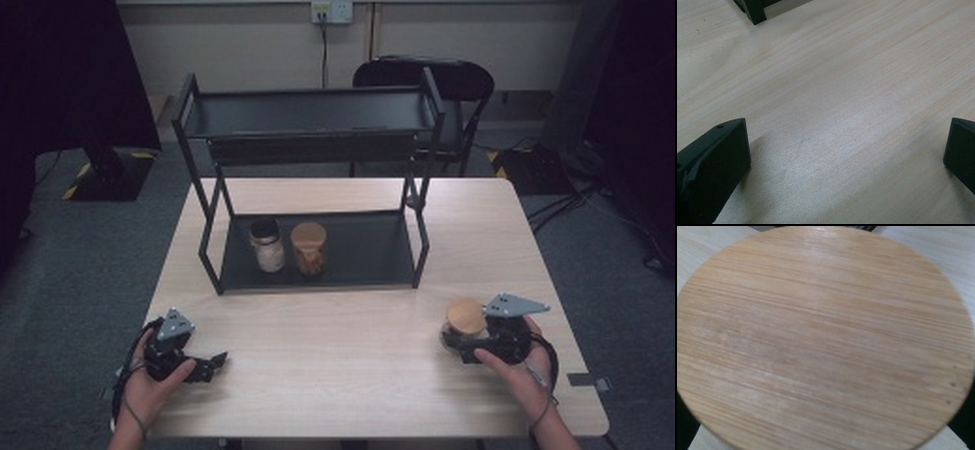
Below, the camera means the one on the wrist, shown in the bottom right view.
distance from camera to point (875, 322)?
Roughly 53 mm.
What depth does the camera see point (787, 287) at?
The depth is 57 mm.
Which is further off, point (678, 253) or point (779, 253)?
Looks like point (678, 253).
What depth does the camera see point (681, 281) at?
Depth: 179 mm.
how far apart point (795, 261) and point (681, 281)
Somewhere around 156 mm.
